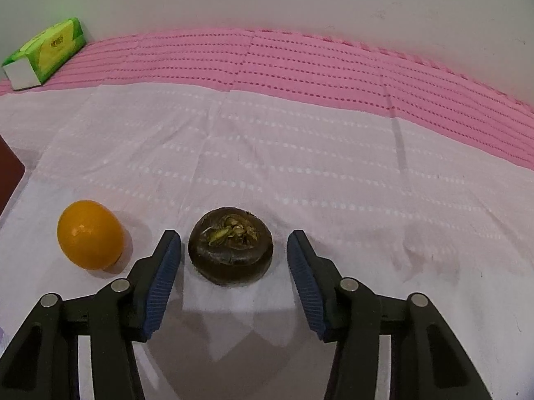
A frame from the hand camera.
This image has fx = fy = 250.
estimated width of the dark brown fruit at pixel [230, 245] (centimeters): 3.8
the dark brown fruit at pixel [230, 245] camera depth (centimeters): 10.4
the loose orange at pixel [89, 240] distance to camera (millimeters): 101
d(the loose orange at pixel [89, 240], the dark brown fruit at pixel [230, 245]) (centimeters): 6.6
